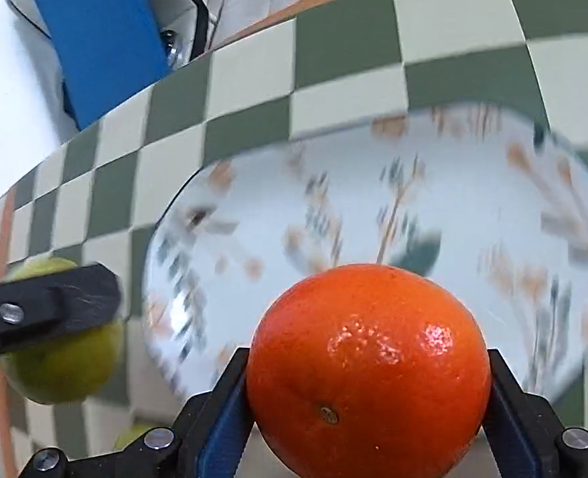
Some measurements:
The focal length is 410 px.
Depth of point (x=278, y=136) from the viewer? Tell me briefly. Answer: Point (x=278, y=136) sits 27cm from the camera.
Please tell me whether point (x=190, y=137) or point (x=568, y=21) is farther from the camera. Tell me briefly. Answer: Given point (x=190, y=137) and point (x=568, y=21), the farther one from the lens is point (x=190, y=137).
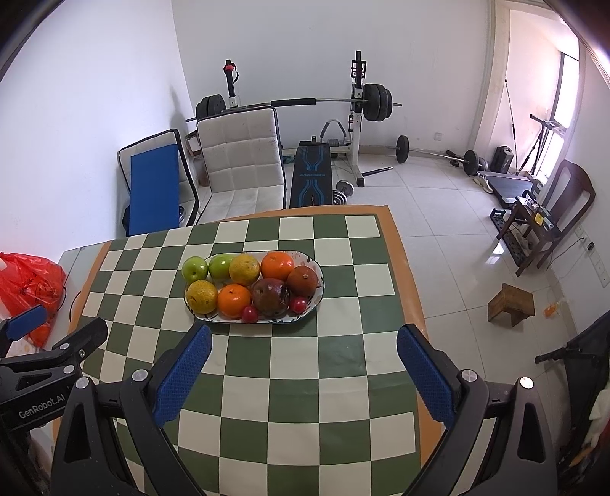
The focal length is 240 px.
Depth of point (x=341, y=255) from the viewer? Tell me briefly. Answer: Point (x=341, y=255) sits 49cm from the camera.
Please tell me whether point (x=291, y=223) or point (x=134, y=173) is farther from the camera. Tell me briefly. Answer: Given point (x=291, y=223) and point (x=134, y=173), the farther one from the lens is point (x=134, y=173).
